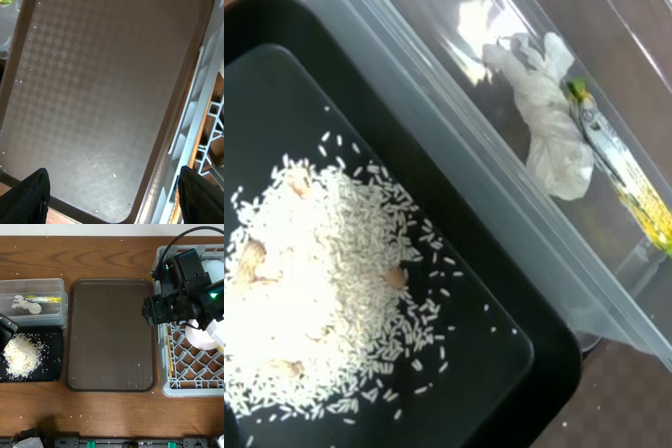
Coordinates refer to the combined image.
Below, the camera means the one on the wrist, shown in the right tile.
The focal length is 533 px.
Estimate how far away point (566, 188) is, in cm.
31.7
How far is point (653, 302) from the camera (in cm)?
33.0
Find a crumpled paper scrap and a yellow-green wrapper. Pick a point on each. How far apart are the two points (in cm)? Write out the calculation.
Crumpled paper scrap: pixel (547, 103), depth ≈ 31.4 cm
Yellow-green wrapper: pixel (636, 203), depth ≈ 33.7 cm
Offset across the image ≈ 8.3 cm
Depth offset = 33.7 - 31.4 = 2.3 cm
Straight-line distance = sqrt(offset across the image^2 + depth offset^2) = sqrt(8.3^2 + 2.3^2) = 8.6 cm
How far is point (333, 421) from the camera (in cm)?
29.0
